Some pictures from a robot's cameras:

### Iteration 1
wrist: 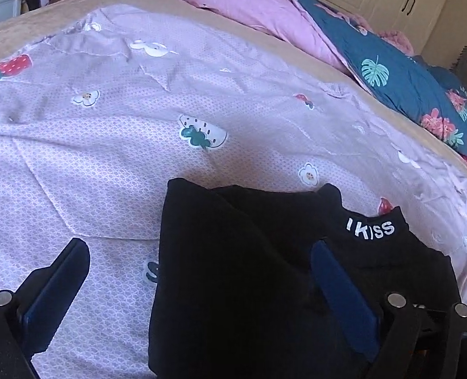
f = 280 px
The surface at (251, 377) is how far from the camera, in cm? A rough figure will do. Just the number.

15


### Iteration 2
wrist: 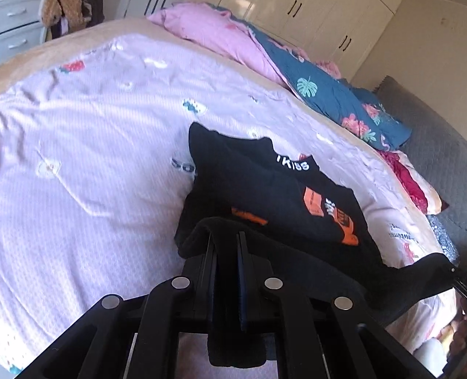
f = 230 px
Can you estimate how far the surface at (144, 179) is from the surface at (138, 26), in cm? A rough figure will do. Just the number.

104

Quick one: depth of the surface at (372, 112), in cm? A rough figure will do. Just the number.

119

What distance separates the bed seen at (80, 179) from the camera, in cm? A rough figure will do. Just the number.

22

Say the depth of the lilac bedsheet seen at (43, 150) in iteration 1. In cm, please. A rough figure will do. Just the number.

20

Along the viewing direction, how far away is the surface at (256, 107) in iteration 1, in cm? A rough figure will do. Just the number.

40


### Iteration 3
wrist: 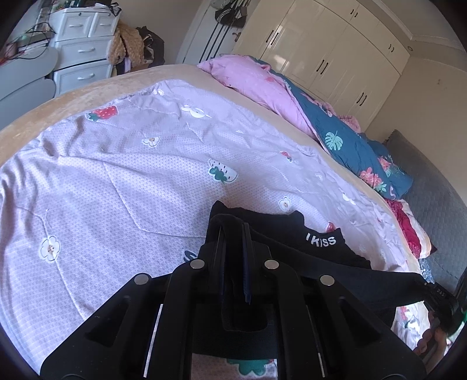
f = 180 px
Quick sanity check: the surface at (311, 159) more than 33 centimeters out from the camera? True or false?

True.

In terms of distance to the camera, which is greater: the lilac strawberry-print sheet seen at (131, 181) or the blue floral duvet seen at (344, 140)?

blue floral duvet

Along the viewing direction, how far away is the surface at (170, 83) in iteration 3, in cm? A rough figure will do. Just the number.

49

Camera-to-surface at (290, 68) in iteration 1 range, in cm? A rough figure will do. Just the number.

57

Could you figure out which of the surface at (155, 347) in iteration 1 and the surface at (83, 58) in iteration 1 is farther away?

surface at (83, 58) in iteration 1

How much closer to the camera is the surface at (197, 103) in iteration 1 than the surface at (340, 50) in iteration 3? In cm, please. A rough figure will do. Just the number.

129

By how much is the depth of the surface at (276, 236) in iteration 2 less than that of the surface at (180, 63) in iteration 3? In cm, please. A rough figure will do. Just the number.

233

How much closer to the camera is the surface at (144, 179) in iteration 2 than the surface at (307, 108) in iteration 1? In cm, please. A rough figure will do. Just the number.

21

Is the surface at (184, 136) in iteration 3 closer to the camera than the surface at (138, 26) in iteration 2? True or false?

True.

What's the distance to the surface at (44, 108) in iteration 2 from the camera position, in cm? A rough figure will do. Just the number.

24

